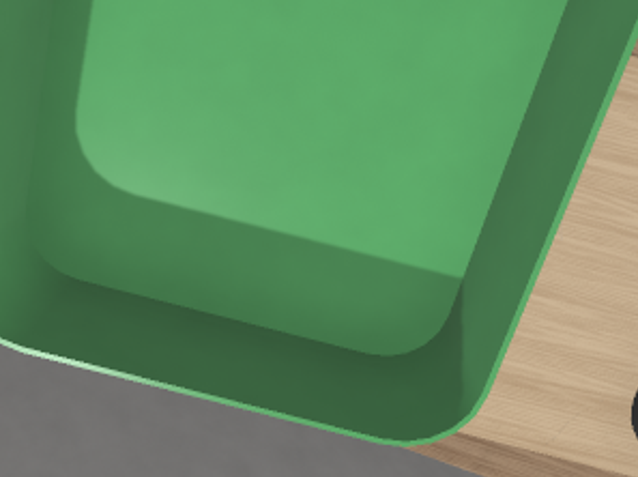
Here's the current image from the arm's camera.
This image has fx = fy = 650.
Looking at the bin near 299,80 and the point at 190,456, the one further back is the point at 190,456.
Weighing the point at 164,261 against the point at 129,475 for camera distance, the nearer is the point at 164,261.
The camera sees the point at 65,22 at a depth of 349 millimetres.
